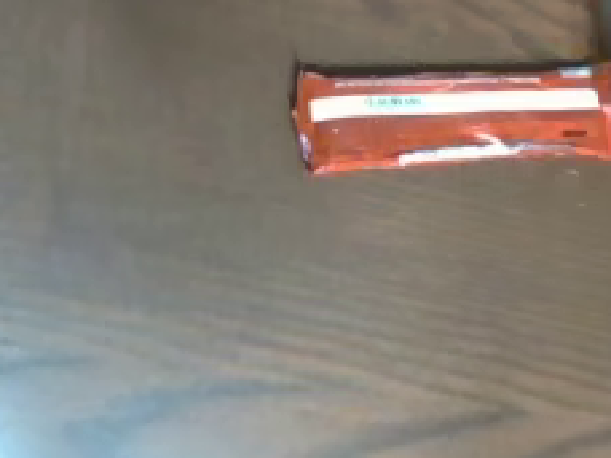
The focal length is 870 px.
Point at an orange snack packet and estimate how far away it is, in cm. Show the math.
Location: (424, 116)
Endpoints: (458, 74), (460, 160)
Size in pixels = sqrt((460 - 458)^2 + (160 - 74)^2) = 86 px
Real size ≈ 4.2 cm
Distance = focal length * real size / size in pixels = 870 * 4.2 / 86 = 42.5 cm
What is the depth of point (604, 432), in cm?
46.9
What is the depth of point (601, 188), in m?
0.47
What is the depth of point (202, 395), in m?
0.40
